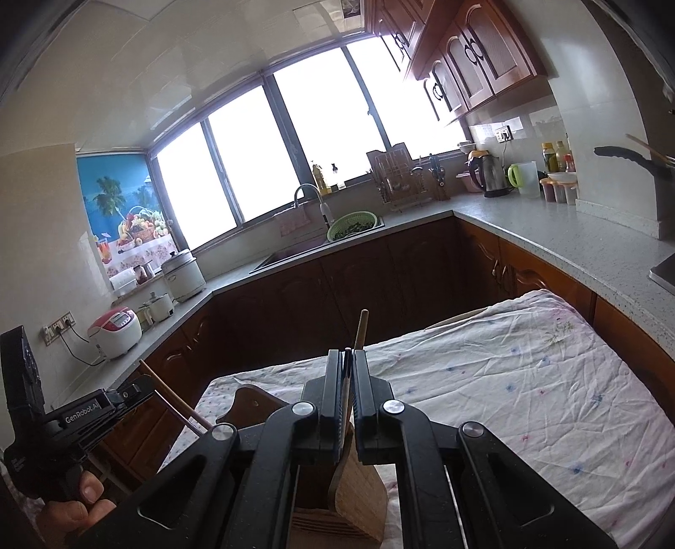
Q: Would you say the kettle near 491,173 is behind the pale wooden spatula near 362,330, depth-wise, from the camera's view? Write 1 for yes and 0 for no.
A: 1
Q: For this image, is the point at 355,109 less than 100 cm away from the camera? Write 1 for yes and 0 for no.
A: 0
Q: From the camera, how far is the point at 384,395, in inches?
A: 3.4 in.
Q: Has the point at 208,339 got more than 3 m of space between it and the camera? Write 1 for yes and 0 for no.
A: 0
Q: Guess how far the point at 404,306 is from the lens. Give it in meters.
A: 1.375 m.
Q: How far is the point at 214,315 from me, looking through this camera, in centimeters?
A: 143.6 cm.
